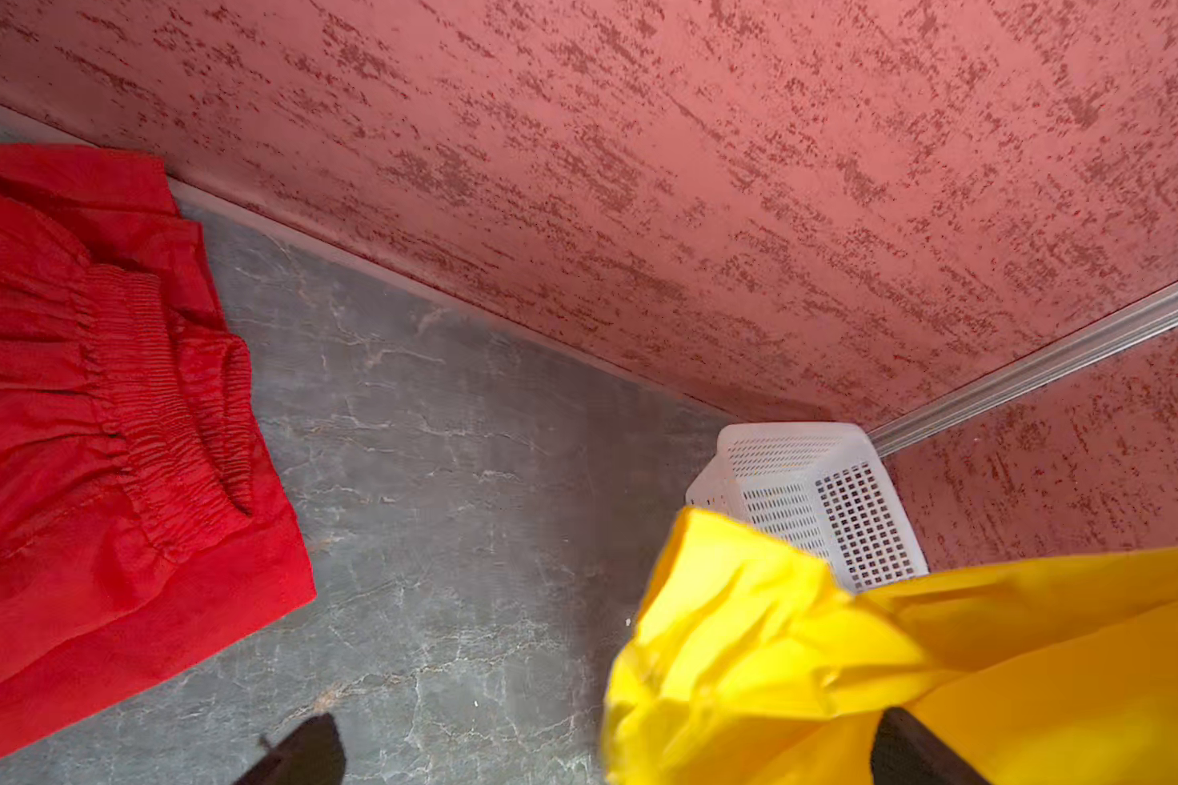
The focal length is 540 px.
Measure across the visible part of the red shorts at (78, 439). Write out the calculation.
Real span ≈ 36.5 cm
Opposite edges: (78, 147), (78, 718)
Span in pixels = 718 - 147 = 571 px
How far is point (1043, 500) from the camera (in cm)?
70.8
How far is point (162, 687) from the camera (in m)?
0.32
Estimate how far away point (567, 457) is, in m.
0.58
